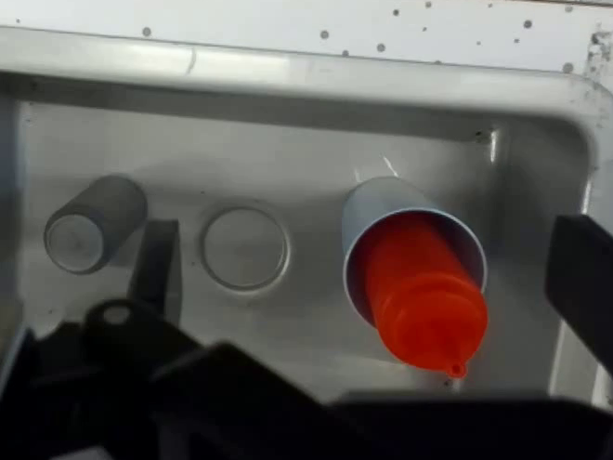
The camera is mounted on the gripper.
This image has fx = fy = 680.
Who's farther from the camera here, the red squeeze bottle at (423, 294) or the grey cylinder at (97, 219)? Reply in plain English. The grey cylinder is farther.
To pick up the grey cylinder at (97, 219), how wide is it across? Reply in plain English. Something like 2.6 cm.
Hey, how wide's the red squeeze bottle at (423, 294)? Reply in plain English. About 3.4 cm across.
